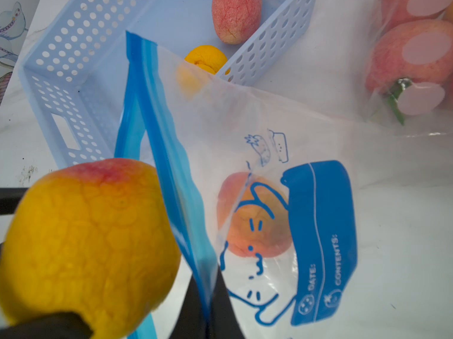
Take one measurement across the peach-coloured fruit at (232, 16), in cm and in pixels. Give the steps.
Real span ~ 5.6 cm
Endpoints: (212, 16), (260, 16)
Span in the image = 260 - 212 = 48 px
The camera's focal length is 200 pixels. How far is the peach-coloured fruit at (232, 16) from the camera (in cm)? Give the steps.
Depth = focal length * real span / span in the image = 200 * 5.6 / 48 = 23.3 cm
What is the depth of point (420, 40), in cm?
15.6
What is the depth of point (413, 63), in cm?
15.5
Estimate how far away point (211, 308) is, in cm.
6.6
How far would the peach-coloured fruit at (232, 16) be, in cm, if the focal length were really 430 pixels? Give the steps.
Depth = focal length * real span / span in the image = 430 * 5.6 / 48 = 50.2 cm
